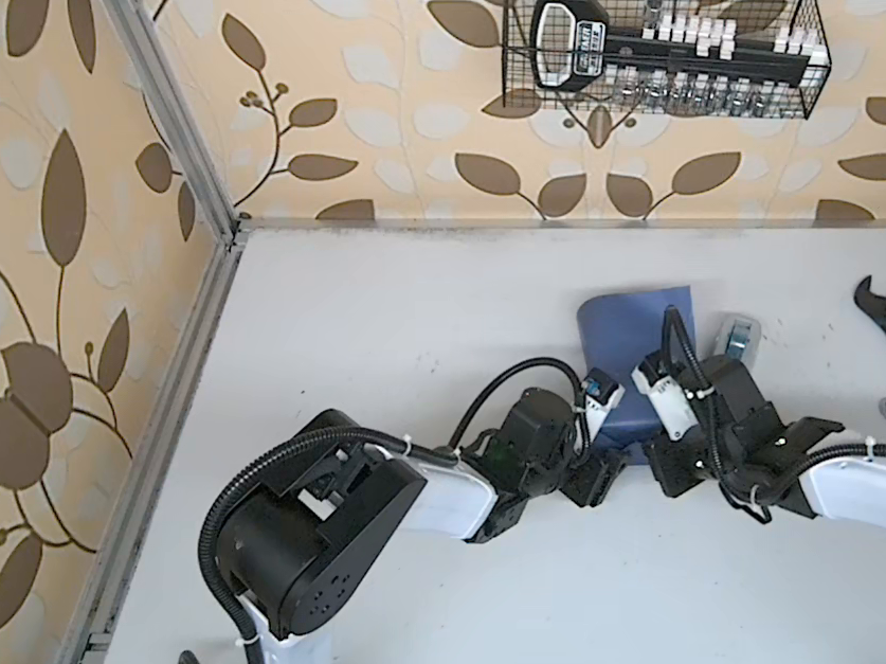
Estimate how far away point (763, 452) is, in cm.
67.9
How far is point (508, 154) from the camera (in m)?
1.164
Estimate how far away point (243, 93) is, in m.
1.089
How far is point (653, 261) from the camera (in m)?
1.234
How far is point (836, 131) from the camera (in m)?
1.128
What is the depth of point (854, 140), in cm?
113.1
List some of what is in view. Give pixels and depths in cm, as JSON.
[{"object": "black socket set rail", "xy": [575, 42], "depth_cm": 85.1}]
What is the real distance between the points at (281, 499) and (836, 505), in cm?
42.4
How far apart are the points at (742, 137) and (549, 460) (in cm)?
59.9
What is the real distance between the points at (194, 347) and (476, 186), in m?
0.479
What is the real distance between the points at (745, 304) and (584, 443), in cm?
42.8
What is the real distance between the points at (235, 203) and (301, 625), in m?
0.917
